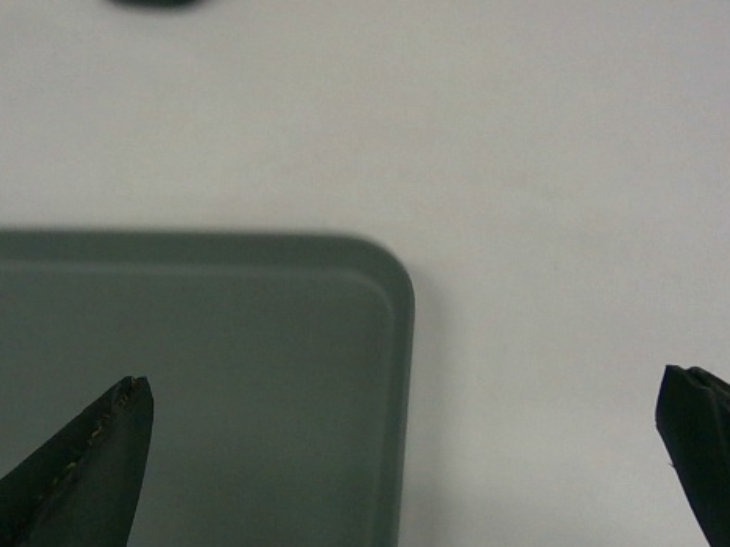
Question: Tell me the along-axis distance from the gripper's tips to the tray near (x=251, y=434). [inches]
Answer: ~3in.

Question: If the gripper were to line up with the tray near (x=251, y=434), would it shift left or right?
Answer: Left.

